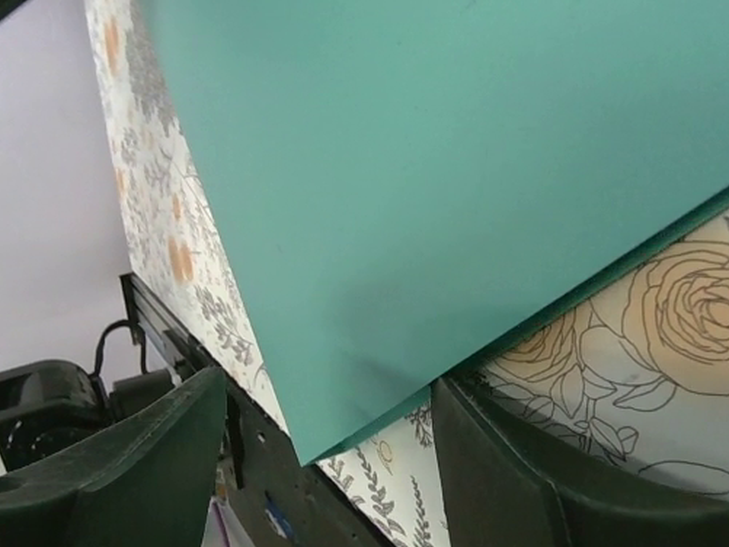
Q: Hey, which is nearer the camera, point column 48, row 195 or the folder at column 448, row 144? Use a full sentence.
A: Comparing how far point column 48, row 195 and the folder at column 448, row 144 are from the camera, the nearer is the folder at column 448, row 144.
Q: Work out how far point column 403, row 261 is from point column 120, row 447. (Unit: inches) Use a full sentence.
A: The distance separating point column 403, row 261 and point column 120, row 447 is roughly 3.5 in.
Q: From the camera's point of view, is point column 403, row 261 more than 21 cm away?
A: no
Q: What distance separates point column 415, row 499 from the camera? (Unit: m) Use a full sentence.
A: The distance from the camera to point column 415, row 499 is 0.184 m.
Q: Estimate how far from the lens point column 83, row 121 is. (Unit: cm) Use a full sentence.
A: The camera sees point column 83, row 121 at a depth of 64.6 cm.
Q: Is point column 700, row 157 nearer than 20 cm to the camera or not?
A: yes
